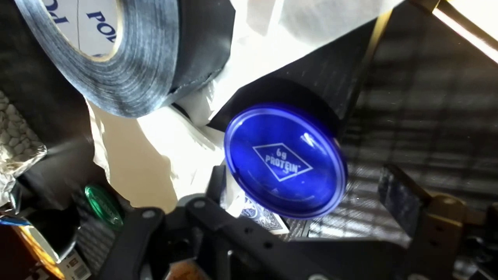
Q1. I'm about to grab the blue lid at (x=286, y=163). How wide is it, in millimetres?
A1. approximately 90 millimetres

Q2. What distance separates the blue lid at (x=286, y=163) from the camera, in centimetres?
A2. approximately 19.5 centimetres

